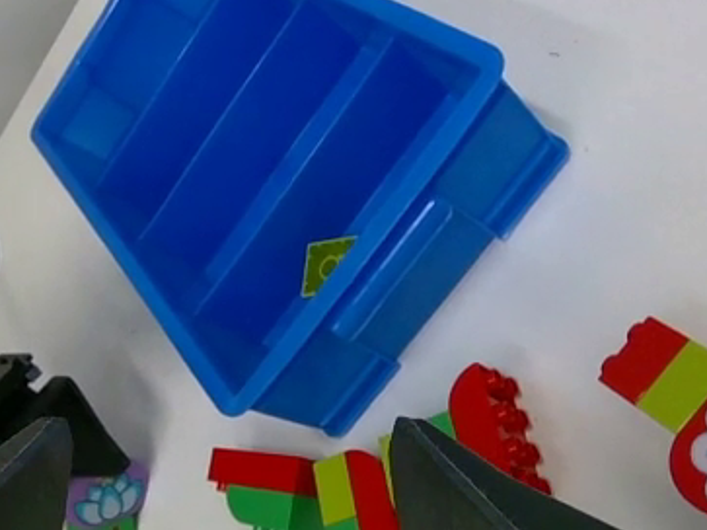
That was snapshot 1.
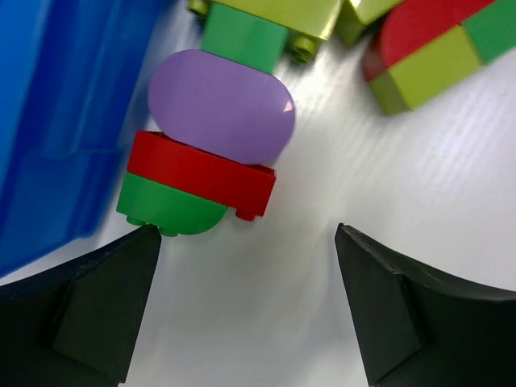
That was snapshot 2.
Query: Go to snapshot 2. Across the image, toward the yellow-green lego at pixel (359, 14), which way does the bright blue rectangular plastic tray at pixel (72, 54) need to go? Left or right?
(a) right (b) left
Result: a
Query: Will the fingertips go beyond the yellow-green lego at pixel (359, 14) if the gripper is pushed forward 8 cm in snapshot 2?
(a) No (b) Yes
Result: b
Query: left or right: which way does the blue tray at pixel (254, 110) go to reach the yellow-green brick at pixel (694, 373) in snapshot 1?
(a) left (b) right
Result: b
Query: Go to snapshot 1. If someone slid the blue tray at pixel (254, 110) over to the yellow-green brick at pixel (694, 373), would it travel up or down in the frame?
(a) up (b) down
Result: b
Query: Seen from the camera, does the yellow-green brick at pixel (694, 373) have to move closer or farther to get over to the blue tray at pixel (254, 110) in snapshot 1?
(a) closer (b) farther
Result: b
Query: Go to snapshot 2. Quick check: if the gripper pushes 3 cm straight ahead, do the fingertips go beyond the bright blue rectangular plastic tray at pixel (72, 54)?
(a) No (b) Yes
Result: b
